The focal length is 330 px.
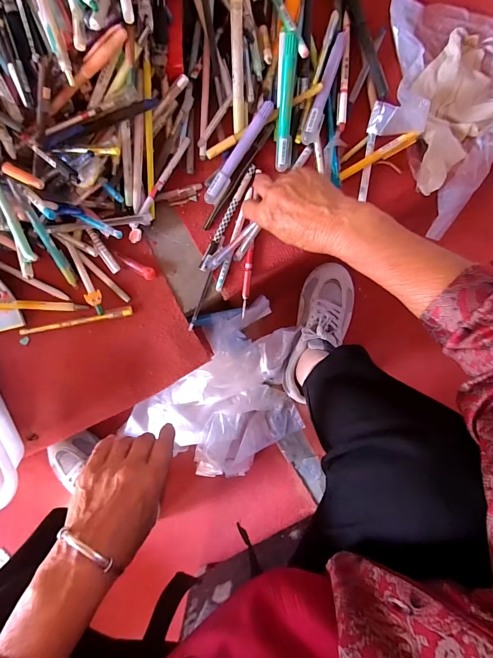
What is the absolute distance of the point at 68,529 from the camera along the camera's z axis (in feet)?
0.845

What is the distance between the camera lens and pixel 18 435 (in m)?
0.447

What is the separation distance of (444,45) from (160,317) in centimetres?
48.3

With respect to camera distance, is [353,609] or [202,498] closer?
[353,609]

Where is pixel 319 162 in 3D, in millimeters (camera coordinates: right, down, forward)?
(89, -204, 409)

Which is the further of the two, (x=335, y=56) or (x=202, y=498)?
(x=202, y=498)

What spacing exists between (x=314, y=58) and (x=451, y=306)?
1.105ft

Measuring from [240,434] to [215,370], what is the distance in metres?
0.149

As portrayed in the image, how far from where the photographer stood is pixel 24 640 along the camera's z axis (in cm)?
22.1

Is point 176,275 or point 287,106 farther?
point 176,275

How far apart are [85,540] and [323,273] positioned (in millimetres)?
485

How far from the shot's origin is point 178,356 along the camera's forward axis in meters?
0.468

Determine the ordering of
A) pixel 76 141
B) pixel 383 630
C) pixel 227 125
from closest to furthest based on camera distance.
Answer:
pixel 383 630 < pixel 76 141 < pixel 227 125

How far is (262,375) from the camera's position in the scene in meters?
0.571

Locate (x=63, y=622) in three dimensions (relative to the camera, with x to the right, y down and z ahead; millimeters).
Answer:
(-126, 202, 229)

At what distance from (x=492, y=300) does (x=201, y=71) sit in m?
0.380

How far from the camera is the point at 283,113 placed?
14.94 inches

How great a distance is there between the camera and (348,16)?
0.394m

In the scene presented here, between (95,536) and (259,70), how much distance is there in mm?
484

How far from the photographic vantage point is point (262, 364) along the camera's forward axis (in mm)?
569

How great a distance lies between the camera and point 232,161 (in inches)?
15.64

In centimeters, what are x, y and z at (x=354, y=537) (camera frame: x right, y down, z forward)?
(8.0, 15.5, 24.8)

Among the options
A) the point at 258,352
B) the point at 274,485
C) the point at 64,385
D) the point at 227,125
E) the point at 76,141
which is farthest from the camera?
the point at 274,485
